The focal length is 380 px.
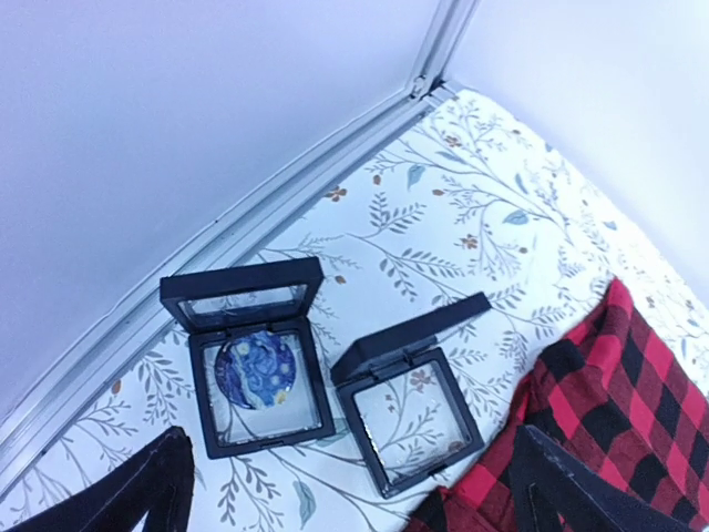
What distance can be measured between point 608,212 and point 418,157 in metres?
0.23

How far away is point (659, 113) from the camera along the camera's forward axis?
10.51 inches

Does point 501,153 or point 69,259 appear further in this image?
point 501,153

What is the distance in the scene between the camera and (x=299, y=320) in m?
0.21

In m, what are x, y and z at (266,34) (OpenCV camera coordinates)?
(-0.048, -0.128, 0.185)

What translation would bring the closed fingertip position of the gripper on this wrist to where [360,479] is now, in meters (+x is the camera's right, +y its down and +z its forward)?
(0.005, 0.069, 0.092)

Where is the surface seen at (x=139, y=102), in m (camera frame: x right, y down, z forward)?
(-0.100, -0.075, 0.149)

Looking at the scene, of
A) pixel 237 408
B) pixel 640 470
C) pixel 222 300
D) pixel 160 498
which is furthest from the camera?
pixel 640 470

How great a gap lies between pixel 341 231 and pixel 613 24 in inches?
12.62

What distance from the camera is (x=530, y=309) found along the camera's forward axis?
261 millimetres

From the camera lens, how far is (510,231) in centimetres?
29.2

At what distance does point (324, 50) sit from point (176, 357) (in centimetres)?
22.5

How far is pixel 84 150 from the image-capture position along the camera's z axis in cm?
13.9

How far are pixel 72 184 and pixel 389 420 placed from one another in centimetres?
21.0

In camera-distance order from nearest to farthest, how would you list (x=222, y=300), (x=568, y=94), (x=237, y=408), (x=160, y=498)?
(x=160, y=498) < (x=222, y=300) < (x=237, y=408) < (x=568, y=94)

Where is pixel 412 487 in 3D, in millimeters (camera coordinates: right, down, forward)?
(35, 128, 187)

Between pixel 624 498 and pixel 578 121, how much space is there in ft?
1.29

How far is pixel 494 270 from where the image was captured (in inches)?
10.63

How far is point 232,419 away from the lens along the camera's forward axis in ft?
0.61

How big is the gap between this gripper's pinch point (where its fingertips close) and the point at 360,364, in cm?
6.2

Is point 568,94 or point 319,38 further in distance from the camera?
point 568,94

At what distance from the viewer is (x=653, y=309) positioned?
295 millimetres

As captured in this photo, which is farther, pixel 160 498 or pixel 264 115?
pixel 264 115

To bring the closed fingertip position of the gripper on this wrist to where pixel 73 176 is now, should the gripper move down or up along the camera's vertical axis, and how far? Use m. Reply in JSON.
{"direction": "up", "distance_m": 0.091}

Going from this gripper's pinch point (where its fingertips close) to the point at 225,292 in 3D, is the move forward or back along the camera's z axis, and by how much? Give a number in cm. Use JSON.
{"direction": "forward", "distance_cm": 5.4}

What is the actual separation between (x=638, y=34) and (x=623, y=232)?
0.674ft

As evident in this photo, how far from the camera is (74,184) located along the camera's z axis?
14.7 cm
